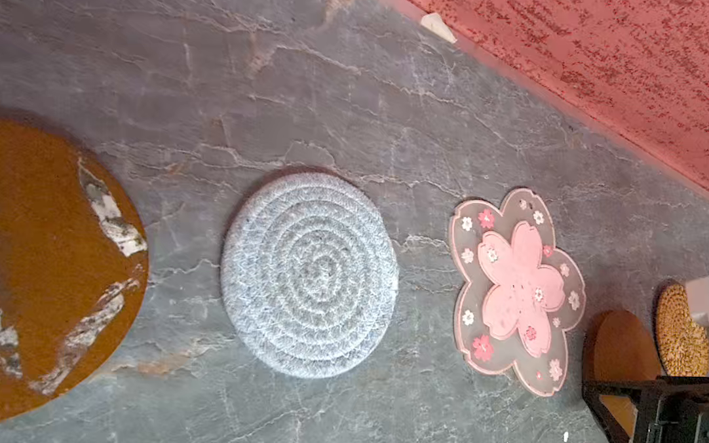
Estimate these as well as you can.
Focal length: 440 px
does point 386,14 sit further than 20 cm away from the lens Yes.
Work out which of point 489,16 and point 281,213 is closer to the camera. Use a full sentence. The nearer to the camera, of point 489,16 and point 281,213, is point 281,213.
Point 110,105 and point 587,210: which one is nearer to the camera? Use a full sentence. Of point 110,105 and point 587,210, nearest the camera position is point 110,105.
please estimate depth for point 274,133
Use a full sentence. Along the camera's viewing axis, point 274,133 is 26 cm out.
Less than 68 cm from the camera: is that where point 586,48 is? Yes.
